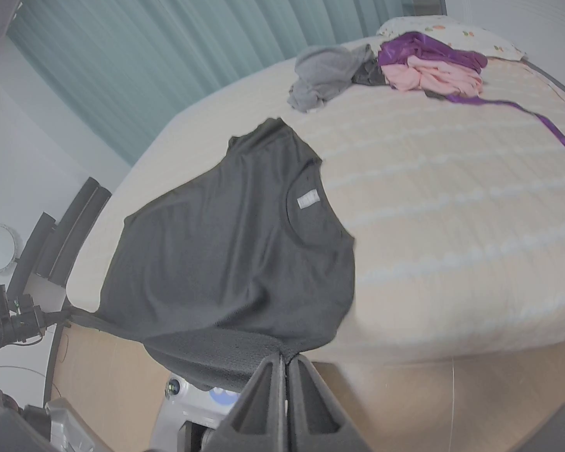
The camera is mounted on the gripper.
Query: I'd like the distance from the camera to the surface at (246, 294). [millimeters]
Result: Around 235mm.
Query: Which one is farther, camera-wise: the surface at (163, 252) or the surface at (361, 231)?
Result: My answer is the surface at (163, 252).
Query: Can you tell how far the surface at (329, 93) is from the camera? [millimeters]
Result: Its depth is about 468mm.
